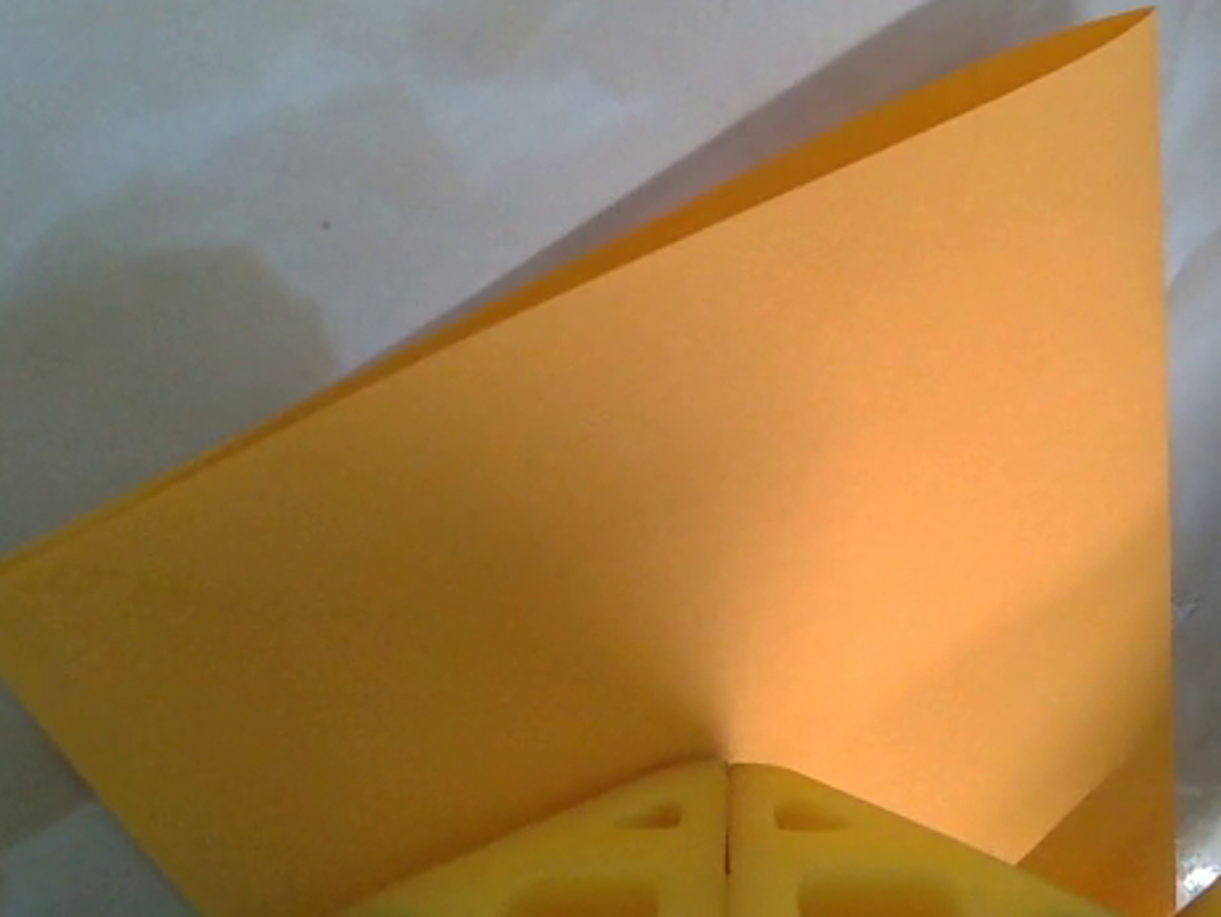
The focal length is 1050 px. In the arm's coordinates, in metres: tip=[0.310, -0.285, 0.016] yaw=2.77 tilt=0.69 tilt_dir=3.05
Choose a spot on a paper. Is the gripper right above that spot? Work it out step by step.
Paper: pixel (687, 483)
Going straight down, the gripper lands at: (726, 817)
Gap right in the image ≈ -0.005 m
Gap up in the image ≈ 0.033 m
Image right, in the arm's axes = (cos(yaw), sin(yaw)) = (cos(2.77), sin(2.77)) = (-0.932, 0.363)
Image up, in the arm's axes = (-sin(yaw), cos(yaw)) = (-0.363, -0.932)
Move = gap right · image right + gap up · image up = -0.005 · (-0.932, 0.363) + 0.033 · (-0.363, -0.932) = (-0.007, -0.033) m
Target = tip + move = (0.310, -0.285) + (-0.007, -0.033) = (0.303, -0.318) m
Distance to move = √((-0.007)² + (-0.033)²) = 0.034 m
Lined up (within 0.02 m)? 0.034 ≥ 0.02, so no
